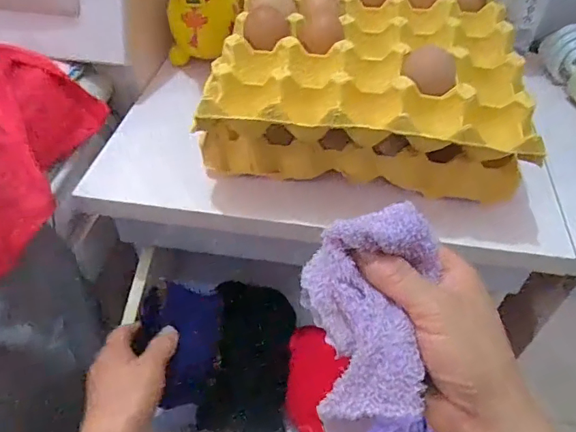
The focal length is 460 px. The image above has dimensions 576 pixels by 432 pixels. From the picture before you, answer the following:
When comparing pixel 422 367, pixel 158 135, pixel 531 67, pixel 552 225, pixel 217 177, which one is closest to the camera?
pixel 422 367

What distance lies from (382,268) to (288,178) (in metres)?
0.212

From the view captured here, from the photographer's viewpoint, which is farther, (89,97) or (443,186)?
(89,97)

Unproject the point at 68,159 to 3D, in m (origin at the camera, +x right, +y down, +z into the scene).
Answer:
(-0.216, -0.057, 0.470)

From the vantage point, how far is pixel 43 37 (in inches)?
33.58

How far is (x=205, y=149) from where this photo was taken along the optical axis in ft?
1.445

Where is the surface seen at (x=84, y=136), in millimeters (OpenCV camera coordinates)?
(-206, -81, 481)

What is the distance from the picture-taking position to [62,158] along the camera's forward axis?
1.521 ft

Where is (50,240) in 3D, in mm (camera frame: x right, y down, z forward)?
(-219, 23, 444)

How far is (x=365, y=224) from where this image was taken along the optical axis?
243mm

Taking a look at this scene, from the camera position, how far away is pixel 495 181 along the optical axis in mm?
411

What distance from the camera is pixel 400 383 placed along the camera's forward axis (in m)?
0.229

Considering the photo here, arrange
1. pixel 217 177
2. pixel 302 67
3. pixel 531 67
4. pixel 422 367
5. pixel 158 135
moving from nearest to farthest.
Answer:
pixel 422 367 → pixel 302 67 → pixel 217 177 → pixel 158 135 → pixel 531 67

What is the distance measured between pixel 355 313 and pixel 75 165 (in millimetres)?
356

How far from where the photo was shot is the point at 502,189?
1.354 feet

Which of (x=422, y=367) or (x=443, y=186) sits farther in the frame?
(x=443, y=186)

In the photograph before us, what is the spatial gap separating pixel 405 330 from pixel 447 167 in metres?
0.231

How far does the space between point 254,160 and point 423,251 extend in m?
0.230

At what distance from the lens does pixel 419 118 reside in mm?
373

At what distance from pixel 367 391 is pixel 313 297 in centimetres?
5.7

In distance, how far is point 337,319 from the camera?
0.252 meters

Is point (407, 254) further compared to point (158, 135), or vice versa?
point (158, 135)

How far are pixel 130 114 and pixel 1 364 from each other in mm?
268
